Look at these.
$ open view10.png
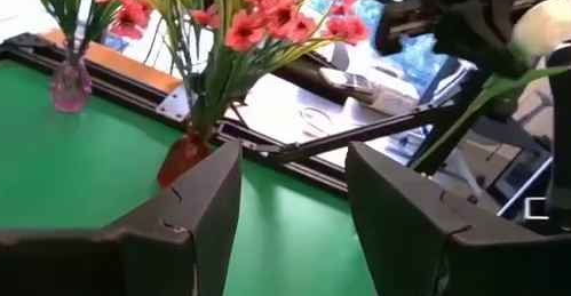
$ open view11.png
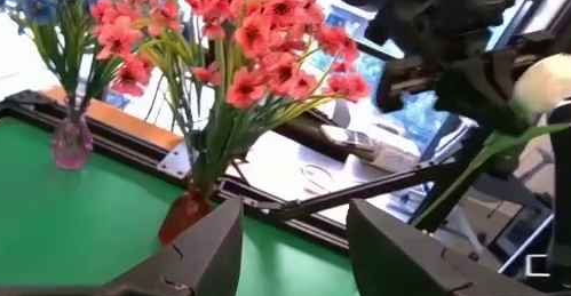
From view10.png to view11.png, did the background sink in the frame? yes
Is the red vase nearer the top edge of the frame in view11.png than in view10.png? no
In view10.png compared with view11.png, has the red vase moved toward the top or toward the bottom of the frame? toward the top
